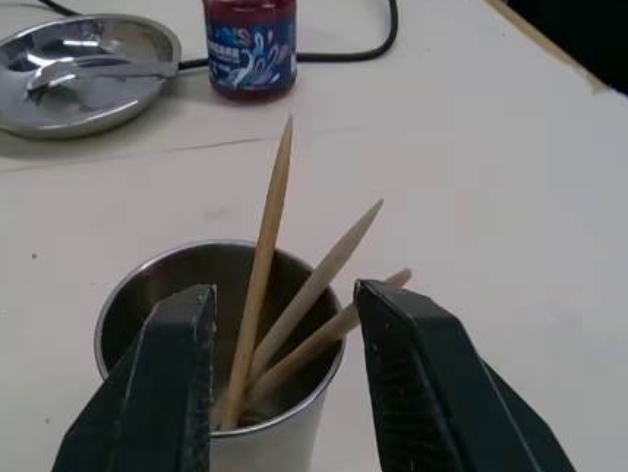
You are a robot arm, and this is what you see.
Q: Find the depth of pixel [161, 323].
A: Pixel [161, 323] appears at a camera distance of 76 mm.
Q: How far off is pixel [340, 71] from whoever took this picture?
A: The camera depth at pixel [340, 71] is 440 mm.
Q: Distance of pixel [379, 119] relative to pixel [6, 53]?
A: The distance separating pixel [6, 53] and pixel [379, 119] is roughly 272 mm.
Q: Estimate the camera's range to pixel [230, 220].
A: The distance between the lens and pixel [230, 220] is 317 mm.
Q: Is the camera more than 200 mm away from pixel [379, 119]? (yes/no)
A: Yes.
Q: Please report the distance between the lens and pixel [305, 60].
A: The z-distance from the camera to pixel [305, 60] is 444 mm.
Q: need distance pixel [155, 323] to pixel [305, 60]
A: Pixel [155, 323] and pixel [305, 60] sit about 395 mm from each other.
